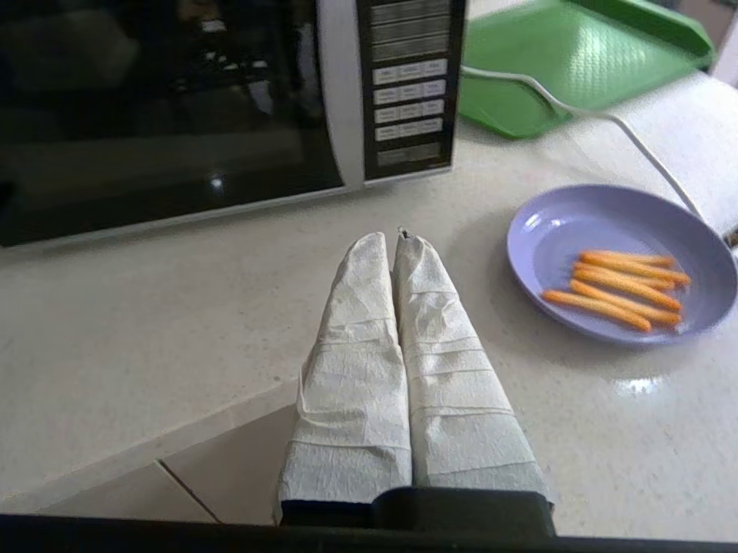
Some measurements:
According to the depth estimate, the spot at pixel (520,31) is 0.786 meters from the camera.
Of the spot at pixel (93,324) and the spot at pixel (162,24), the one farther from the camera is the spot at pixel (93,324).
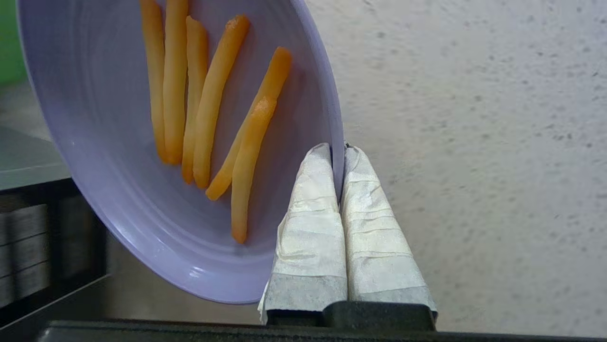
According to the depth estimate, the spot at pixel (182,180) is 0.201 meters from the camera.
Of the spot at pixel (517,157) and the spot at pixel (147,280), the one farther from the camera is the spot at pixel (147,280).
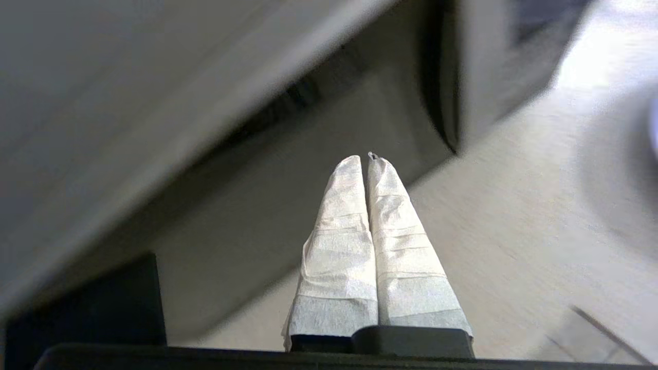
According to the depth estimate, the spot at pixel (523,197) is 0.349 meters from the camera.
